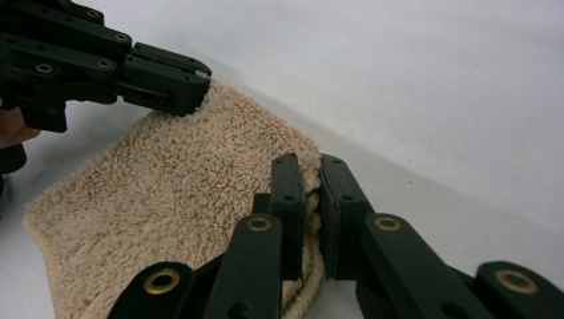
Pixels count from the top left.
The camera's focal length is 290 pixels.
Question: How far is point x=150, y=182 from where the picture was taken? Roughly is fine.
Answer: In this image, the depth of point x=150, y=182 is roughly 131 mm.

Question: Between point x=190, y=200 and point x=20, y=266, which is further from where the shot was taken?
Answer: Of point x=20, y=266 and point x=190, y=200, the more remote from the camera is point x=20, y=266.

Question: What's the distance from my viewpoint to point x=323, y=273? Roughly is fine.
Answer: In camera coordinates, point x=323, y=273 has a depth of 89 mm.

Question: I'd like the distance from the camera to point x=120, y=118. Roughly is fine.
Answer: From the viewpoint of this photo, point x=120, y=118 is 197 mm away.

